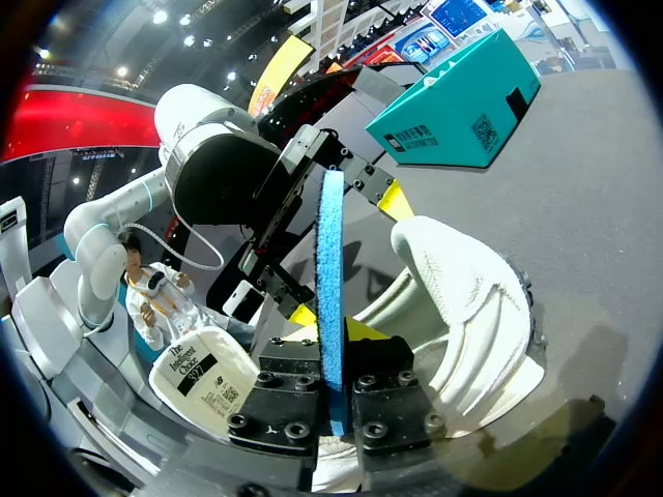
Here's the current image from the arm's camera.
the spot at pixel (176, 172) depth from viewpoint (cm) = 9.9
depth difference (the spot at pixel (407, 174) farther than the spot at pixel (471, 119)) (cm) = 26.6
the spot at pixel (452, 99) distance to camera (cm) = 21.4
line length the spot at pixel (278, 59) to the spot at pixel (452, 99) (cm) = 541.5
which nearer the spot at pixel (290, 323) vs the spot at pixel (278, 59) = spot at pixel (290, 323)
3D distance between the spot at pixel (471, 119) and the spot at pixel (370, 143) (cm) = 235.8
real distance the spot at pixel (407, 174) to the spot at pixel (290, 323) (cm) = 42.6
